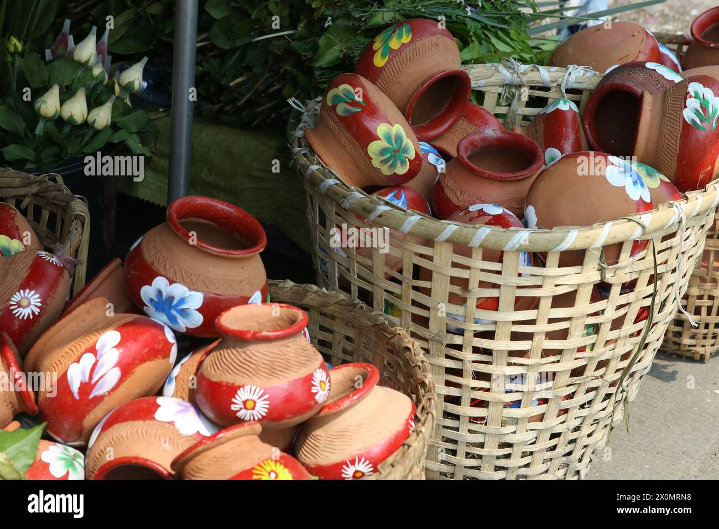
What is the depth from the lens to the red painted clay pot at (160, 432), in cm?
106.2
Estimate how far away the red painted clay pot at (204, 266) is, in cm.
123.9
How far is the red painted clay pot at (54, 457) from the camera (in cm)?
104.7
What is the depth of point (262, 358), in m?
1.083
